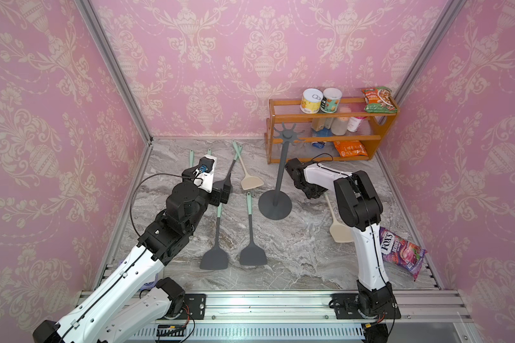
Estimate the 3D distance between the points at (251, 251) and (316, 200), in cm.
34.7
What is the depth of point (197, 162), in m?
1.134
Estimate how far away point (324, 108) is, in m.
0.909
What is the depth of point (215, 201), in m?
0.637
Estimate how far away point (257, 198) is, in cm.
100.9
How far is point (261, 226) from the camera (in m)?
0.928
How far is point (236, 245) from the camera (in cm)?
87.9
